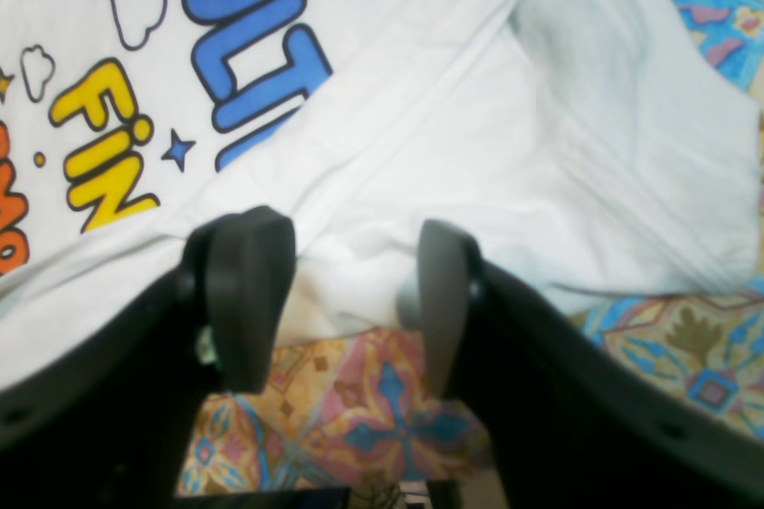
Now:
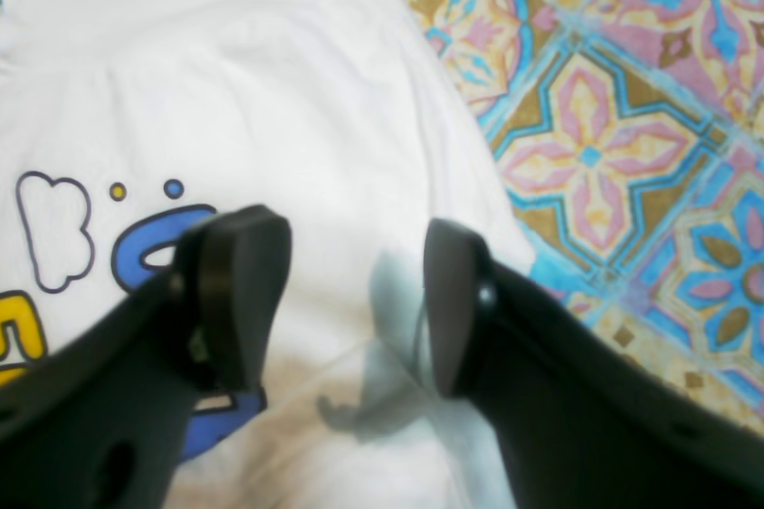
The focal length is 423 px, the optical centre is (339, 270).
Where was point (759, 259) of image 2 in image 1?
out of view
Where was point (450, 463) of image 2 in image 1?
[596, 249]
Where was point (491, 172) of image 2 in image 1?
out of view
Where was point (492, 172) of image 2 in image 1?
out of view
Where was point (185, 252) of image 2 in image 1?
on the gripper
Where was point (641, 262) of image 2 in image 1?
out of view
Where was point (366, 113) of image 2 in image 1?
out of view
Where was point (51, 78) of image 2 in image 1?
out of view
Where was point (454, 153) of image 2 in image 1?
out of view
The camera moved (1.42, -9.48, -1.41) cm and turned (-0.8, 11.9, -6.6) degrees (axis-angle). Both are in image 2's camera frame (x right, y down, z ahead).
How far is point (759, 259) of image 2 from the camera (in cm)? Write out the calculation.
Same point in image 1: out of view, so can't triangulate
Depth ≈ 18.2 cm
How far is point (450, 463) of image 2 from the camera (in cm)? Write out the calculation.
Same point in image 1: (596, 249)
Lens distortion: small
Corrected for the turn = (596, 249) rotated by (0.8, -11.9, 6.6) degrees = (489, 267)
Parallax in y = 267 - 463 = -196 px
Pixels from centre = 267 - 270 = -3 px
Depth = (focal length · move down - pixels from centre · move ahead) / parallax = (423 · (-9.48) - (-3) · (-1.41)) / (-196) = (-4010.04 - 4.23) / (-196) = -4014.27 / (-196) = 20.5 cm
